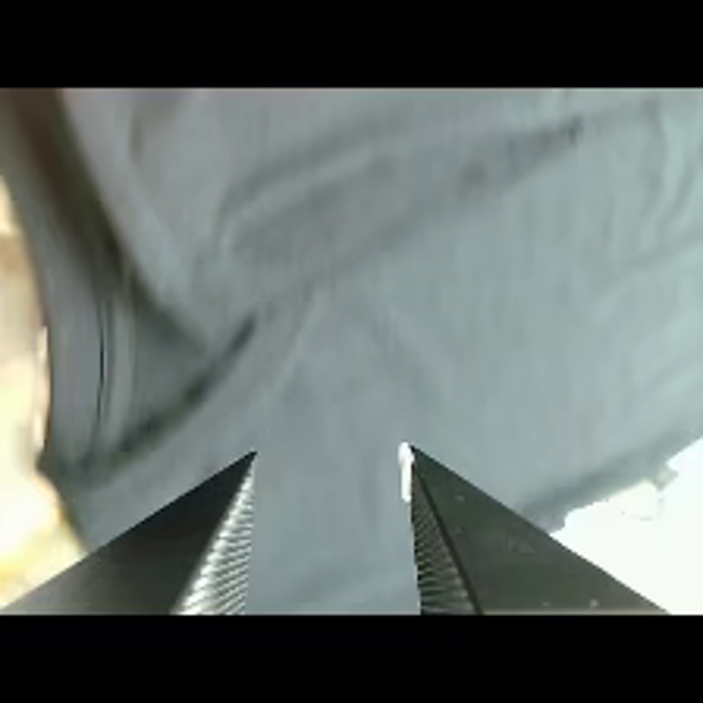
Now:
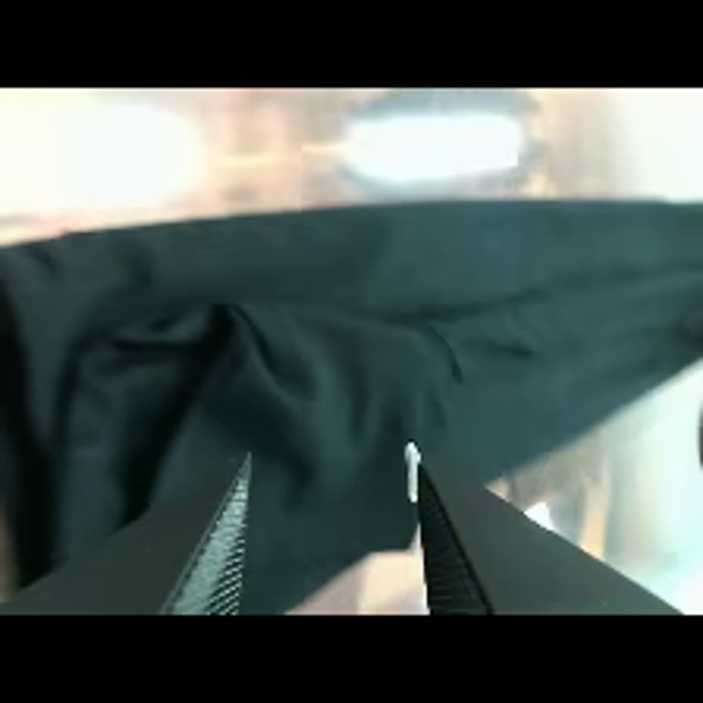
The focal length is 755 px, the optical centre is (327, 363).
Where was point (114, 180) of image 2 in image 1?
out of view
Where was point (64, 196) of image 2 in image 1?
out of view
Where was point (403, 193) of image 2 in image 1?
out of view
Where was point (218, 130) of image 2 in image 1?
out of view
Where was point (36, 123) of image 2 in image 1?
out of view
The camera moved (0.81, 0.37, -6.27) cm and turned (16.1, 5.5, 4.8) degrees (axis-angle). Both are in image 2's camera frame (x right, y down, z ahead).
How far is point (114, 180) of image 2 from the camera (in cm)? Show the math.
Match in image 1: out of view, so can't triangulate
Estimated depth: about 28.6 cm
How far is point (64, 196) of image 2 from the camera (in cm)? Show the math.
Match in image 1: out of view, so can't triangulate
Estimated depth: about 27.2 cm
